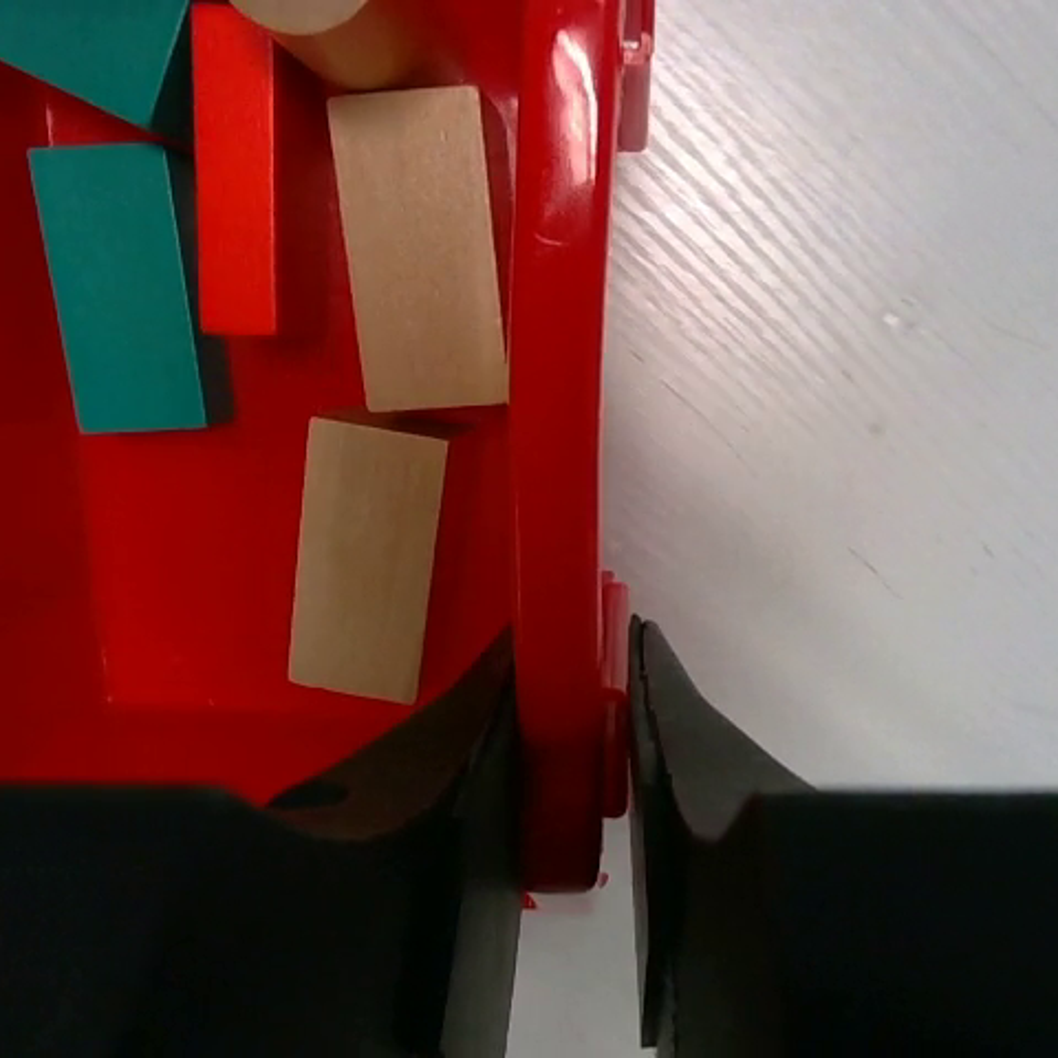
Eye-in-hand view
Taking its longest dimension, the tan cube located at (408, 148) measures about 1.9 inches.
The range from the camera to the red block located at (236, 60) is 5.1 inches.
Looking through the camera, the teal block located at (115, 203) is about 5.8 inches away.
The estimated width of the tan cube located at (408, 148) is 0.9 inches.
